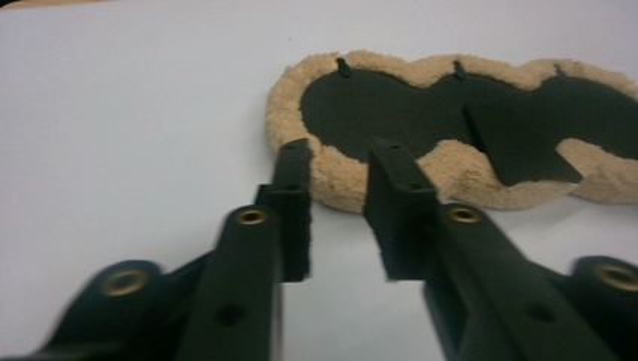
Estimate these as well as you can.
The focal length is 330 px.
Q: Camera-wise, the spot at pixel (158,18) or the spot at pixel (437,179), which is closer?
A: the spot at pixel (437,179)
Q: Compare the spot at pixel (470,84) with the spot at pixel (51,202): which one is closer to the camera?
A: the spot at pixel (51,202)
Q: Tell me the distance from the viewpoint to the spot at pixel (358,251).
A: ~6.9 in
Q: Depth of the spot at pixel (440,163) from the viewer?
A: ~7.3 in
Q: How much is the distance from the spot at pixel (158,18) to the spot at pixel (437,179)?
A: ~11.1 in
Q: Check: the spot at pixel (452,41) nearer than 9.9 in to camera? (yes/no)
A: no
